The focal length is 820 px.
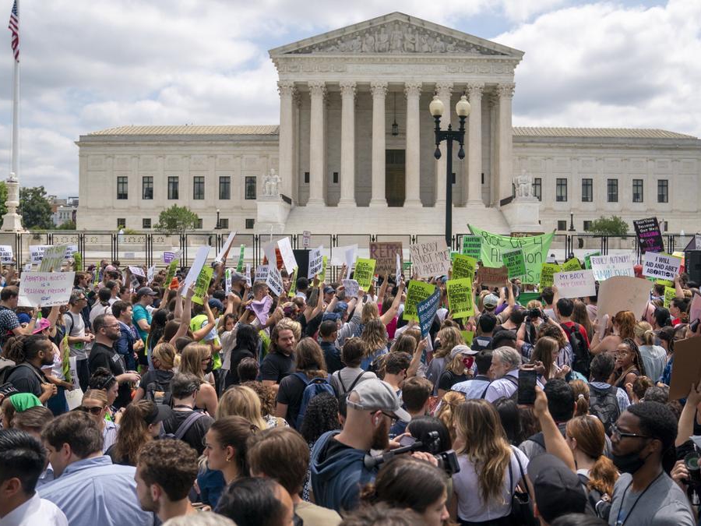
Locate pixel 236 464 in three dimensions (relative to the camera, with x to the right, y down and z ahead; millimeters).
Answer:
(-669, 1185, 4881)

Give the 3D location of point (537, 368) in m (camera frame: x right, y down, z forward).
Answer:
(1.45, 0.82, 6.31)

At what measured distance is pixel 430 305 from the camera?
9.44 meters

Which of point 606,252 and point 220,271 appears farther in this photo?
point 606,252

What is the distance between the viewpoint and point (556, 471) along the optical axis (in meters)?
4.49

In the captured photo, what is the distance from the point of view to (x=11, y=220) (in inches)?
1728

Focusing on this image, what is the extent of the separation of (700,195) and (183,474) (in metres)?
78.3

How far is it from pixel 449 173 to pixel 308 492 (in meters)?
15.9

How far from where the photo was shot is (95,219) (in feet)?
245

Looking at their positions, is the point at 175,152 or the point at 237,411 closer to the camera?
the point at 237,411

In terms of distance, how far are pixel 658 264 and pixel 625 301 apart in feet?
16.6

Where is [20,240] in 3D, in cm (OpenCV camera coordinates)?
(-1618, -111, 4141)

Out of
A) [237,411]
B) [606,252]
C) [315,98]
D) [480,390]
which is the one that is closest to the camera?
[237,411]

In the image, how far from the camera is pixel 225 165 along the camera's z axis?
7342 centimetres

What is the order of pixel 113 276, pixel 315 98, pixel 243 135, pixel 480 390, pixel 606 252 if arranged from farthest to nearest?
1. pixel 243 135
2. pixel 315 98
3. pixel 606 252
4. pixel 113 276
5. pixel 480 390

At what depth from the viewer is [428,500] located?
3631 millimetres

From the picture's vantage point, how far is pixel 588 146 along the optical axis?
74272 millimetres

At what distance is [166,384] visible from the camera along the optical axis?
8097 mm

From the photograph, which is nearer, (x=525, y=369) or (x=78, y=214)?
(x=525, y=369)

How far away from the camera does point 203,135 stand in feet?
241

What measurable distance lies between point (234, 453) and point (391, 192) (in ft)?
205

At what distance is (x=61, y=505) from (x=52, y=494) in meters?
0.10

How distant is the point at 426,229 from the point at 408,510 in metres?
52.9
